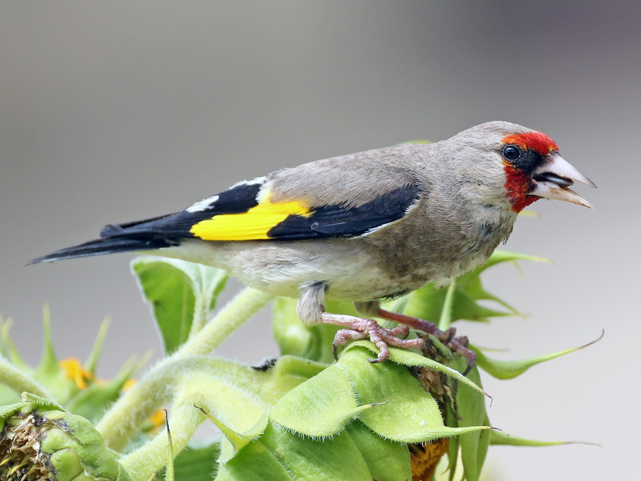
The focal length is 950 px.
<question>From where this photo was taken, how far away is the seed in beak? In metres, please. No need to be exact. Just the number.</question>
<answer>0.20</answer>
<question>What is the depth separation between pixel (380, 351) and pixel (340, 203), the farther of the two? In metres, please. No need to be exact. Just the number.</question>
<answer>0.04</answer>
<question>Is the finch bird out past 0.096 metres from the camera?</question>
<answer>Yes.</answer>
<question>So how far is the seed in beak at (554, 179) from the finch bird at (365, 225)? In metres, please. No need to be exact. Just the number.</question>
<answer>0.04</answer>
<question>please estimate depth for pixel (273, 219)
In metres, please. No need to be exact. Just the number.</question>
<answer>0.20</answer>
<question>So how far away from us is pixel (344, 188) in this picture? In metres, please. No need to be exact. Just the number.</question>
<answer>0.20</answer>
<question>How far from pixel (380, 351) is pixel (340, 203)? In metres, please. No need to be exact. Just the number.</question>
<answer>0.05</answer>
